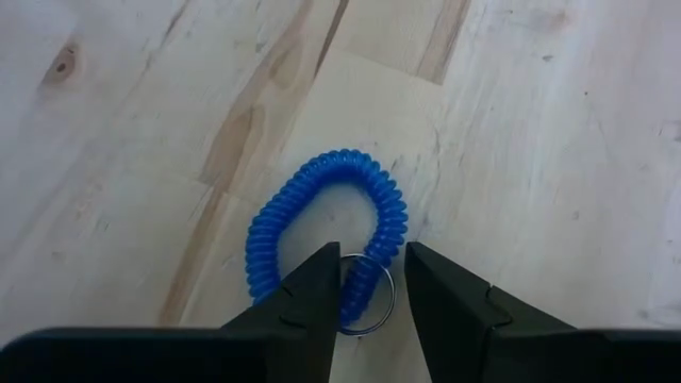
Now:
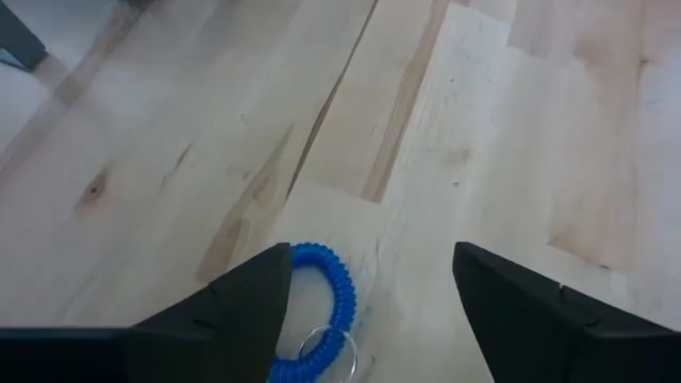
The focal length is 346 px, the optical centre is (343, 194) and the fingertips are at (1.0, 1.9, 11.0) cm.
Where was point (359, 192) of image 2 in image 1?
[412, 68]
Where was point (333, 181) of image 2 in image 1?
[378, 52]
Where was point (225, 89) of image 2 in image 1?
out of view
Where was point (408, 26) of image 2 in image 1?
out of view
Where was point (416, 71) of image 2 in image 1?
out of view
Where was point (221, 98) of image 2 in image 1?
out of view
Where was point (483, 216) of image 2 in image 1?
[584, 103]
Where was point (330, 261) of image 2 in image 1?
[369, 171]
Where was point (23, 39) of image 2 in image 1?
out of view
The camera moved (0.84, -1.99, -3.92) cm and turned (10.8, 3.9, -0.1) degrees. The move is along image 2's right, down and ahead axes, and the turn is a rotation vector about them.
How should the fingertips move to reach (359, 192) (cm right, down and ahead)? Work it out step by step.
In image 1: (412, 68)
Lens distortion: small
Without the rotation = (412, 68) rotated by (-10.8, -3.9, 0.1) degrees = (385, 139)
Disparity in y = 139 − 192 = -53 px
Pixels from centre = 139 − 194 = -55 px
Depth = (focal length × move down − pixels from centre × move ahead) ÷ disparity = (346 × (-1.99) − (-55) × (-3.92)) ÷ (-53) = (-688.54 − 215.6) ÷ (-53) = -904.14 ÷ (-53) = 17.1 cm
Right of the camera = (x − centre x) × depth ÷ focal length = (359 − 343) × 17.1 ÷ 346 = 0.8 cm
Down from the camera = (y − centre y) × depth ÷ focal length = (192 − 194) × 17.1 ÷ 346 = -0.1 cm
Offset = (right, down, depth) − fingertips = (0.8, -0.1, 17.1) − (1.0, 1.9, 11.0) = (-0.2, -2.0, 6.1) cm
Between the fingers? no
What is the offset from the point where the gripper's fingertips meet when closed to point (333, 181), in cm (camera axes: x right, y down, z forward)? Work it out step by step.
In image 1: (378, 52)
Lens distortion: small
Without the rotation = (378, 52) rotated by (-10.8, -3.9, 0.1) degrees = (353, 124)
Disparity in y = 124 − 181 = -57 px
Pixels from centre = 124 − 194 = -70 px
Depth = (focal length × move down − pixels from centre × move ahead) ÷ disparity = (346 × (-1.99) − (-70) × (-3.92)) ÷ (-57) = (-688.54 − 274.4) ÷ (-57) = -962.94 ÷ (-57) = 16.9 cm
Right of the camera = (x − centre x) × depth ÷ focal length = (333 − 343) × 16.9 ÷ 346 = -0.5 cm
Down from the camera = (y − centre y) × depth ÷ focal length = (181 − 194) × 16.9 ÷ 346 = -0.6 cm
Offset = (right, down, depth) − fingertips = (-0.5, -0.6, 16.9) − (1.0, 1.9, 11.0) = (-1.5, -2.5, 5.9) cm
Between the fingers? no
